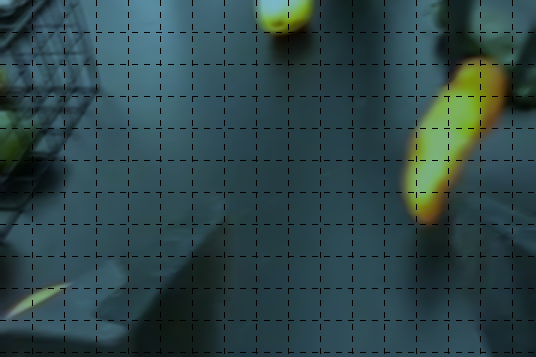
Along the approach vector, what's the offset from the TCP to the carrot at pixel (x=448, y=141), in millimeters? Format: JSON {"answer_mm": 168}
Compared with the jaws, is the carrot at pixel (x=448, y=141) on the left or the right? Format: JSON {"answer": "right"}
